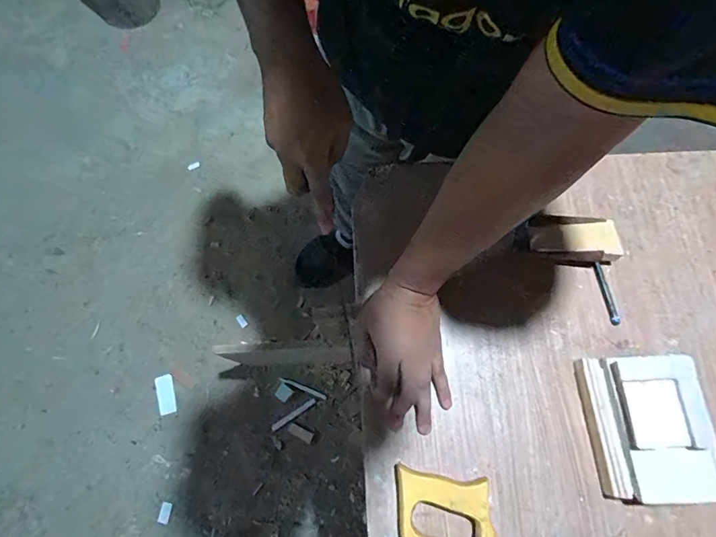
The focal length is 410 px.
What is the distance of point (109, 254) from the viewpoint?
1271 millimetres

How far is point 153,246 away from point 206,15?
970mm

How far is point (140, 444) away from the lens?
110.8 cm

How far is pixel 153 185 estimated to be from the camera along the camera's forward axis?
4.397 feet

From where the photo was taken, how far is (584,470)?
0.468 meters

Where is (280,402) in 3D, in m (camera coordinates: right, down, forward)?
(-0.226, 0.386, 1.172)

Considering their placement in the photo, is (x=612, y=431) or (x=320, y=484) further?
(x=320, y=484)

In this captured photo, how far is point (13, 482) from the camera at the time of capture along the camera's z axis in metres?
1.062

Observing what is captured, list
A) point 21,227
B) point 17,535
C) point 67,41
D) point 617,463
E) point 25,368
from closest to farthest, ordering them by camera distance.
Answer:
point 617,463, point 17,535, point 25,368, point 21,227, point 67,41

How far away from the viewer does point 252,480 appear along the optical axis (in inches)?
43.69

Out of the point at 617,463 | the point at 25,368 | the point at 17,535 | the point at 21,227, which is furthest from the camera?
the point at 21,227

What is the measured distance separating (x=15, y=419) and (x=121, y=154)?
898 mm

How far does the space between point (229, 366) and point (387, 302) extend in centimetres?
88.2

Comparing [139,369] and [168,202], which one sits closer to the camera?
[139,369]

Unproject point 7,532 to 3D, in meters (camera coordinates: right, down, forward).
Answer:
(-0.933, 0.703, 1.015)

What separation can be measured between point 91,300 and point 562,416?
4.305ft

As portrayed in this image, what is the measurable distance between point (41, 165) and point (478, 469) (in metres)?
1.672

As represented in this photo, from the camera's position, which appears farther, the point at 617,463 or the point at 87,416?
the point at 87,416

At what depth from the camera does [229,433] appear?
44.97 inches

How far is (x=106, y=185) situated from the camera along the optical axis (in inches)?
52.73

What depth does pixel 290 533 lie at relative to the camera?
3.506ft

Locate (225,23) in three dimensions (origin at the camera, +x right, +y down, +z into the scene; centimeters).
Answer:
(-52.3, -95.8, 156.8)

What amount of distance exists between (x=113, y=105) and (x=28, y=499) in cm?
128.1
